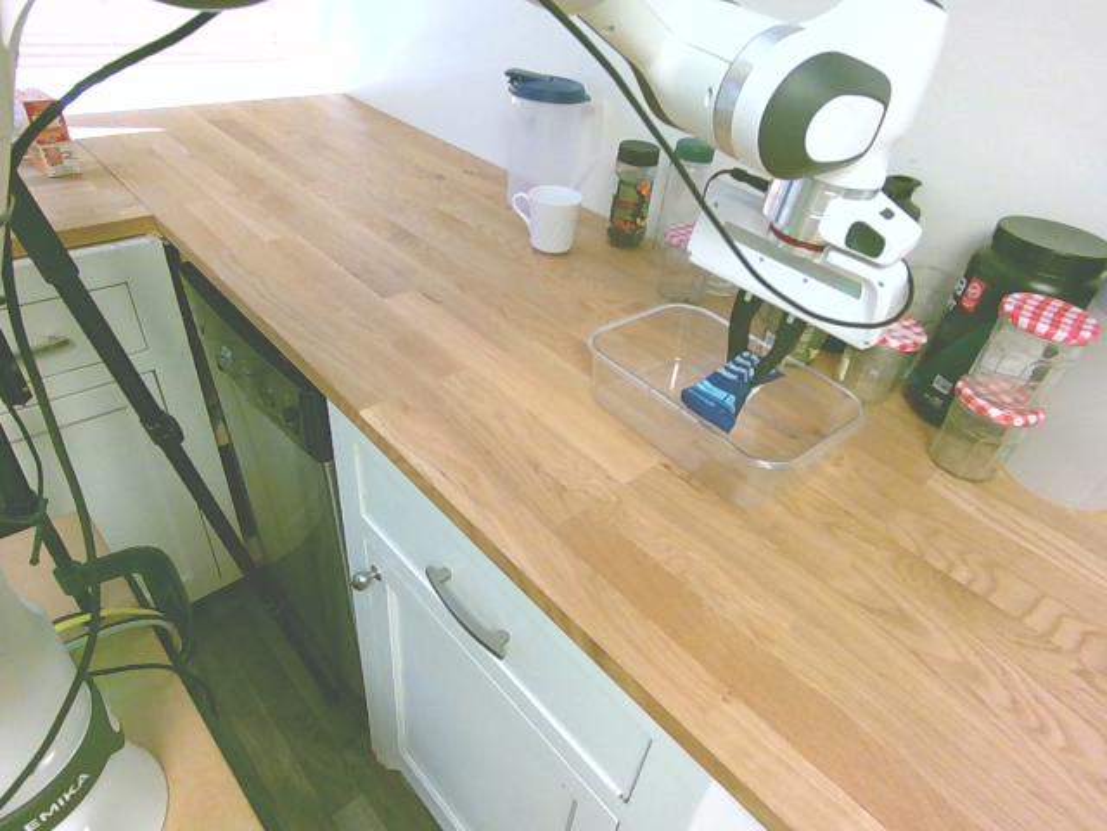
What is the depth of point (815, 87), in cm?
42.7
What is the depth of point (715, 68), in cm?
46.8
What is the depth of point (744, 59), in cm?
45.0
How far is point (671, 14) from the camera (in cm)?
47.9
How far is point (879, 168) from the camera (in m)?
0.520
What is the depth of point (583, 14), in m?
0.445
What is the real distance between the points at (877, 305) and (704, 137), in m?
0.198
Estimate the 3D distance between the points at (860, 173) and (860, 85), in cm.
9.7
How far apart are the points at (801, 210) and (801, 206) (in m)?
0.003
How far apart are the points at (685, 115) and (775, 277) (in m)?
0.174
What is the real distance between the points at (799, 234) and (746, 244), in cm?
5.9
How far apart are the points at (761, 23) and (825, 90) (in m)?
0.075
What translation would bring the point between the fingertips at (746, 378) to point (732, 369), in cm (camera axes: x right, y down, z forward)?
-1.6, -0.9, -0.6
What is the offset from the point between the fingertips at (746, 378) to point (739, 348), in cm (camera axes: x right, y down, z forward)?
-1.3, -2.8, -2.1
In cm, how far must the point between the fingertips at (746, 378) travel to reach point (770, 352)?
5.0
